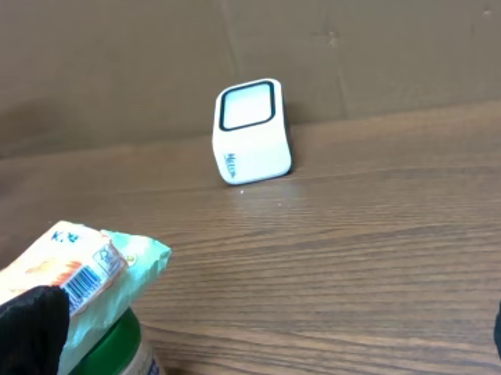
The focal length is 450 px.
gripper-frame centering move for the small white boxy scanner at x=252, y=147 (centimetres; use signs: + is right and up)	[-4, -15]
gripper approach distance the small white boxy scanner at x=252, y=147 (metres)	0.41
